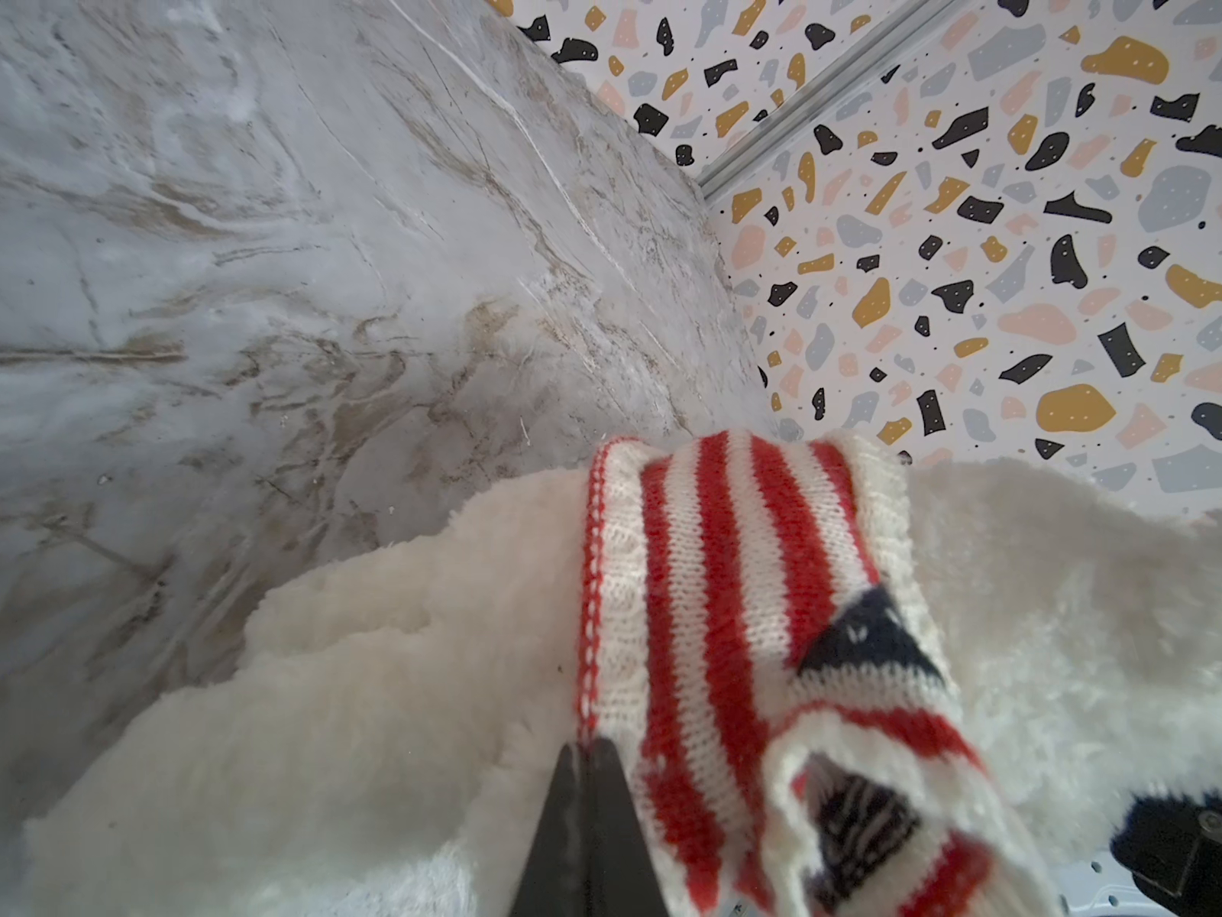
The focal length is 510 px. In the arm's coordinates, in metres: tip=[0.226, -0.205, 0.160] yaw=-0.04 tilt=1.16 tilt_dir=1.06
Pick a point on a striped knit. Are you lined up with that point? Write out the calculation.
Striped knit: at (771, 695)
Where the gripper would land if lowered straight down: (581, 780)
Error right in the picture ≈ 0.014 m
Error up in the picture ≈ 0.012 m
Picture right, in the arm's axes = (cos(yaw), sin(yaw)) = (cos(-0.04), sin(-0.04)) = (0.999, -0.040)
Picture up, in the arm's axes = (-sin(yaw), cos(yaw)) = (0.040, 0.999)
Move = error right · picture right + error up · picture up = 0.014 · (0.999, -0.040) + 0.012 · (0.040, 0.999) = (0.014, 0.011) m
Goal = tip + move = (0.226, -0.205) + (0.014, 0.011) = (0.240, -0.194) m
Distance to move = √(0.014² + 0.011²) = 0.018 m
Lined up (within 0.02 m)? 0.018 < 0.02, so yes
